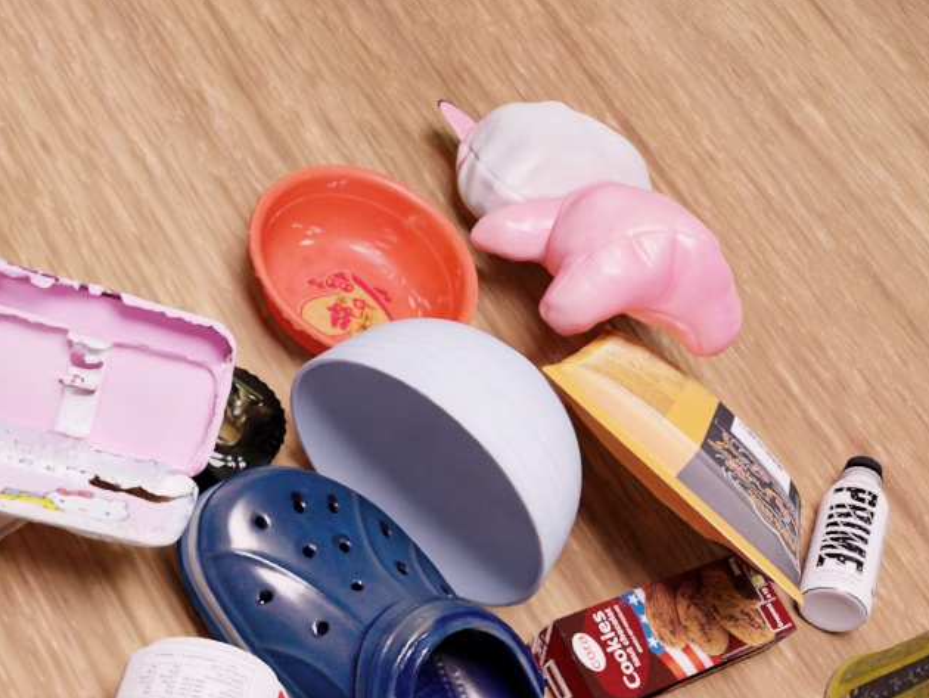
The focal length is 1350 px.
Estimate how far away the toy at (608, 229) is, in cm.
78.6
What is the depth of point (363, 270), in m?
0.715
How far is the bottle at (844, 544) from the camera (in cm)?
79.5
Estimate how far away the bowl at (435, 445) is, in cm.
63.5
